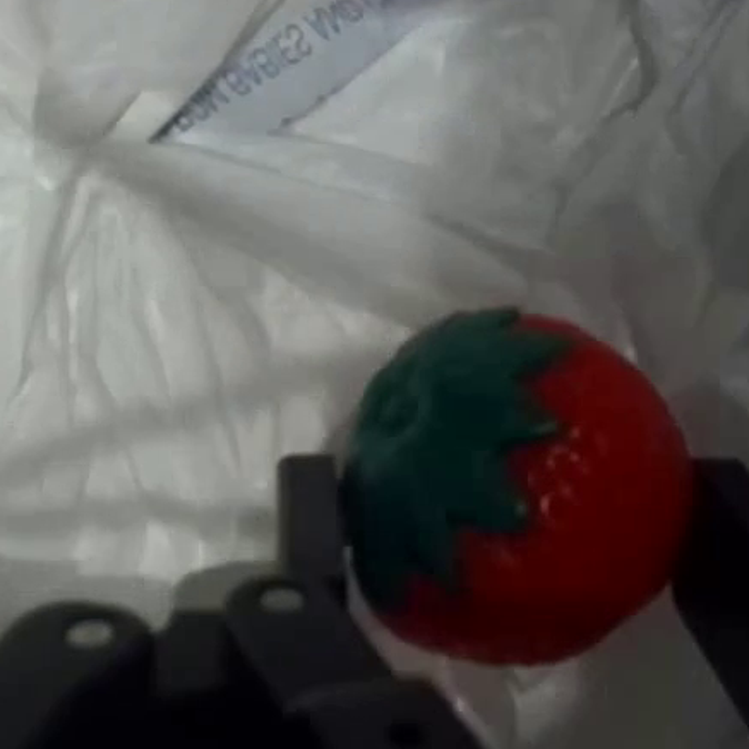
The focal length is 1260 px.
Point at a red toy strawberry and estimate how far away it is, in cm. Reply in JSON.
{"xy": [530, 508], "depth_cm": 14.7}
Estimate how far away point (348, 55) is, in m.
0.196
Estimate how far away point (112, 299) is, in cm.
20.3
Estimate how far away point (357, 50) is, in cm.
19.7
